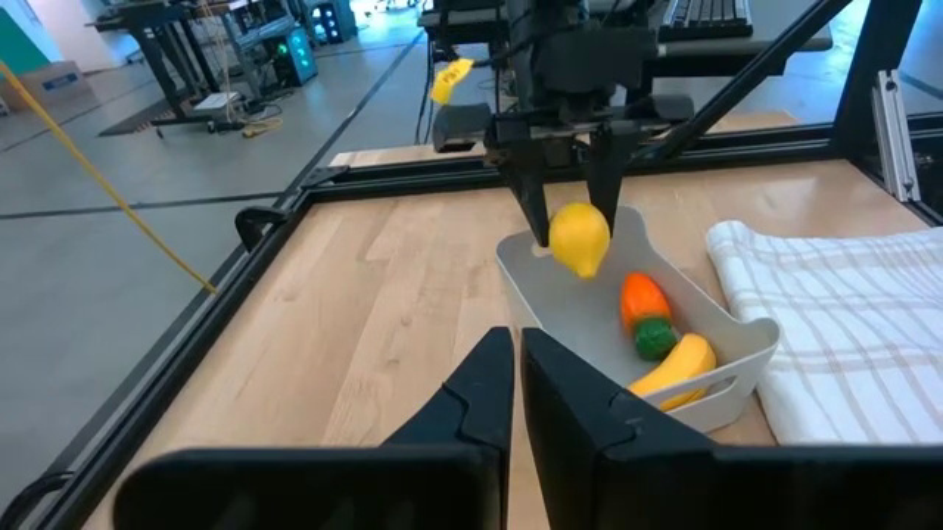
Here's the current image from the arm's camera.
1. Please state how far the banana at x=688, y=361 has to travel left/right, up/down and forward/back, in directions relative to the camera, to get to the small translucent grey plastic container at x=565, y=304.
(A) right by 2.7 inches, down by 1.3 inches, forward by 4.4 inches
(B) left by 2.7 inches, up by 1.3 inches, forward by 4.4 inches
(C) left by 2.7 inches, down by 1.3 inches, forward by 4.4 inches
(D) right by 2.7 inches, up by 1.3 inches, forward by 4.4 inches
B
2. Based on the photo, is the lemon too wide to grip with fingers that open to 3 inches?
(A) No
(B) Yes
A
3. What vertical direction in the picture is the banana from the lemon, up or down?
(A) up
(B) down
B
